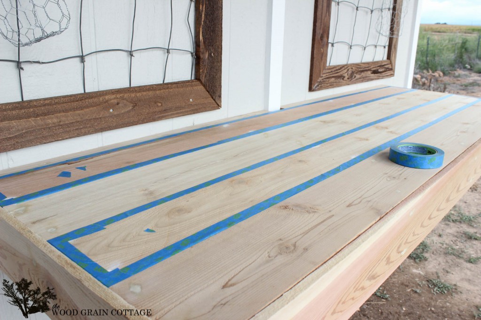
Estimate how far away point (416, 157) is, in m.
1.131
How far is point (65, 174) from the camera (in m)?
1.001
